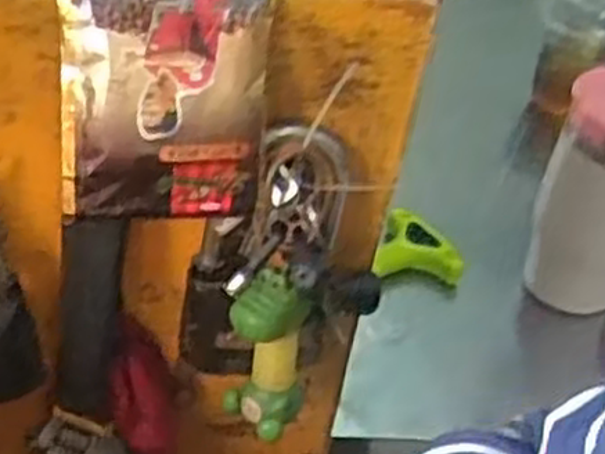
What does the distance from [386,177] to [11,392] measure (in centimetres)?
21.0

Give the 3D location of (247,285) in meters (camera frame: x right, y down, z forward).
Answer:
(-0.026, 0.027, 0.463)

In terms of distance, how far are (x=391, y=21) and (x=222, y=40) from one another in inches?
2.75

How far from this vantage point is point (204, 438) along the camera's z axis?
0.587 m

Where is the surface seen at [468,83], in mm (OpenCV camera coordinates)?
(164, -145, 1111)

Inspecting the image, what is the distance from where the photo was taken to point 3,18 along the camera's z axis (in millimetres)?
402

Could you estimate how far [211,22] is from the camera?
0.413 metres

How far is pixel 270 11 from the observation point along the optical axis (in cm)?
41.4

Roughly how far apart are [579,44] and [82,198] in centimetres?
66.5

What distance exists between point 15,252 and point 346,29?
19.1 centimetres

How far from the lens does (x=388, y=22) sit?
42.8 cm

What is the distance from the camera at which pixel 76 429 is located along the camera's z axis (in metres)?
0.521

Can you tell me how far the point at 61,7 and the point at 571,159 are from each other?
18.22 inches

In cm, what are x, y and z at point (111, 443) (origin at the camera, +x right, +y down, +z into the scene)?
(-10.2, 11.6, 52.8)

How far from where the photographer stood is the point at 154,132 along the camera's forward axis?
416mm

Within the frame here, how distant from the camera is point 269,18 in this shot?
41.3 cm

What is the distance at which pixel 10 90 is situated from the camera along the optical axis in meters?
0.426

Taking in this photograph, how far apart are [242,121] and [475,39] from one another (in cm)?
74.0
